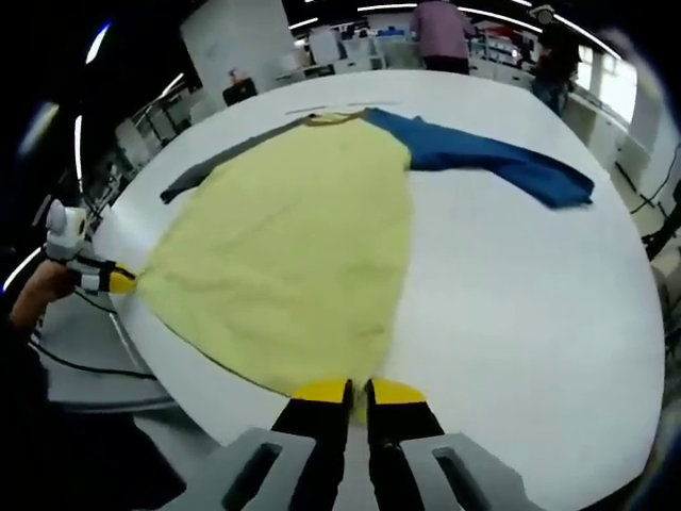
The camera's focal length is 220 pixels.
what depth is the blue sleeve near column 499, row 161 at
Approximately 19.8 centimetres

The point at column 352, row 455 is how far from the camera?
Approximately 9.7 centimetres

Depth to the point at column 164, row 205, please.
Approximately 34.0 centimetres

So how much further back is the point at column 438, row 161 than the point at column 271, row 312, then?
Approximately 5.9 centimetres

